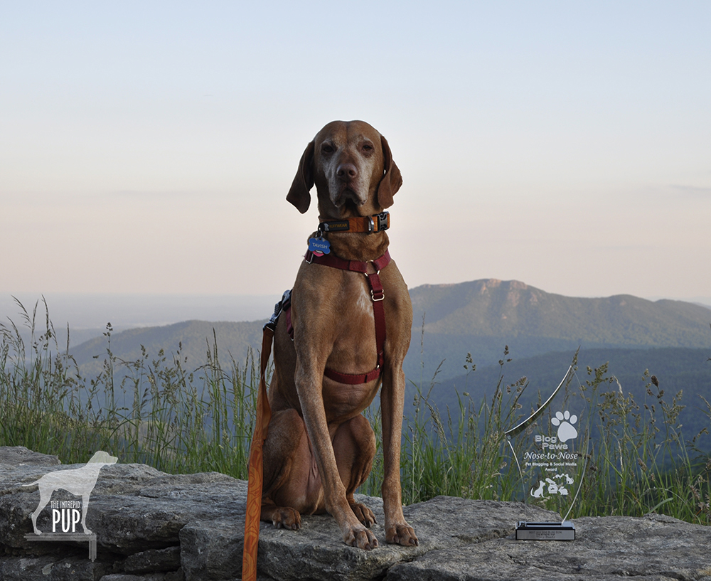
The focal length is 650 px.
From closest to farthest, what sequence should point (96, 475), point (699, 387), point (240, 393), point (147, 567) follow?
1. point (147, 567)
2. point (96, 475)
3. point (240, 393)
4. point (699, 387)

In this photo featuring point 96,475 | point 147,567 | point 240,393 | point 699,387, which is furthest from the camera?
point 699,387

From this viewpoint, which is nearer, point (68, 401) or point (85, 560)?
point (85, 560)

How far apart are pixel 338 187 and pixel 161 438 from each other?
3.75 meters

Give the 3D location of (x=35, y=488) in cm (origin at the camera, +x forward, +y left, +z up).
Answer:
(403, 198, -123)

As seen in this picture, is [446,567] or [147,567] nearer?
[446,567]

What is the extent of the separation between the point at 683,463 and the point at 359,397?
3.16 meters

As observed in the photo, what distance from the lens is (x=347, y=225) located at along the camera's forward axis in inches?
120

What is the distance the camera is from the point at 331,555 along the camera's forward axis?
281 centimetres

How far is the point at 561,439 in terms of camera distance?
342 cm

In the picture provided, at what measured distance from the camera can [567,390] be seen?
3564 mm

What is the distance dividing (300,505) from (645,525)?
1849mm

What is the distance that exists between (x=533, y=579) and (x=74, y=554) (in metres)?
2.75

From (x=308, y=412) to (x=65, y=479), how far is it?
2089 millimetres

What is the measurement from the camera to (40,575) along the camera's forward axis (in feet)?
12.6

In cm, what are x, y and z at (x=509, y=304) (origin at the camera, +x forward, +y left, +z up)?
(7925, -1872, -173)

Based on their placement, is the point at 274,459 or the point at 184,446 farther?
the point at 184,446

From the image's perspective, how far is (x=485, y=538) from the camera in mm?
3301

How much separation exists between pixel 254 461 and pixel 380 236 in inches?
48.8

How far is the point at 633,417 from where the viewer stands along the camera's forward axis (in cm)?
499

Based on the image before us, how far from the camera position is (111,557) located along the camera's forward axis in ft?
12.3

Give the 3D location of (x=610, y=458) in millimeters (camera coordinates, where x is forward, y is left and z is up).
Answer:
(4887, -1912, -1258)

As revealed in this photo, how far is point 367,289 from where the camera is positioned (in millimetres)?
3037
